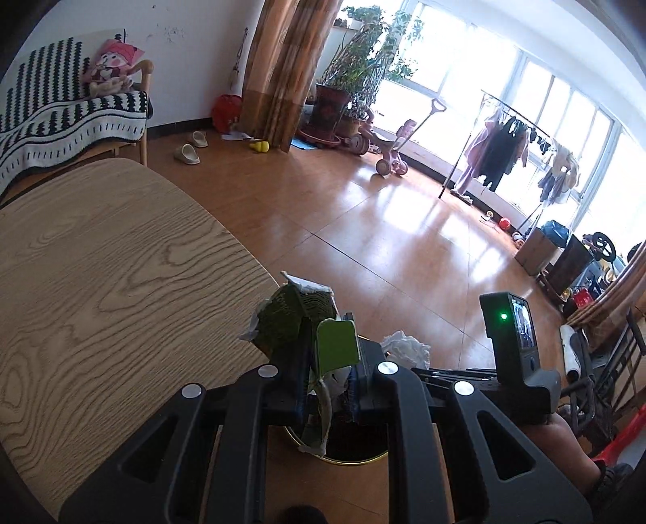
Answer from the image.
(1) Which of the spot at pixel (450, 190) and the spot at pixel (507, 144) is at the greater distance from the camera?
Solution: It's the spot at pixel (450, 190).
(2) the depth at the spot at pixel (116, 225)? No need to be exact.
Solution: That's 0.2 m.
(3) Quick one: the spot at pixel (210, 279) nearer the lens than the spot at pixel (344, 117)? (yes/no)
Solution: yes
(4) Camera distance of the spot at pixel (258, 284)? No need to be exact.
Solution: About 0.2 m.
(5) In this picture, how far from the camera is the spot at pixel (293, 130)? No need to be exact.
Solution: 1.7 m from the camera.
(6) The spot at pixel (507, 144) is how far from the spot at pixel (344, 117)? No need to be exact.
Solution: 1.6 m or so.
